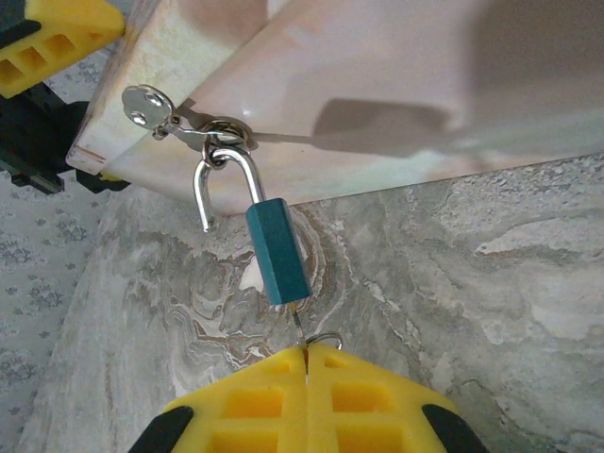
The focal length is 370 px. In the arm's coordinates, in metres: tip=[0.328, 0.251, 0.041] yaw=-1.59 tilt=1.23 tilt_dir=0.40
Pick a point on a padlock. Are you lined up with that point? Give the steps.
Padlock: at (281, 266)
Spot straight below the gripper: (373, 379)
Offset right in the image ≈ 0.014 m (measured in the arm's xy plane; from this camera angle, the point appears left of the landing spot)
Offset up in the image ≈ 0.016 m
Image right, in the arm's axes = (cos(yaw), sin(yaw)) = (cos(-1.59), sin(-1.59)) = (-0.019, -1.000)
Image up, in the arm's axes = (-sin(yaw), cos(yaw)) = (1.000, -0.019)
Move = offset right × image right + offset up × image up = 0.014 × (-0.019, -1.000) + 0.016 × (1.000, -0.019) = (0.016, -0.014) m
Target = tip + move = (0.328, 0.251) + (0.016, -0.014) = (0.344, 0.237) m
Distance to move = √(0.016² + (-0.014)²) = 0.021 m
Lined up (within 0.02 m)? 0.021 ≥ 0.02, so no
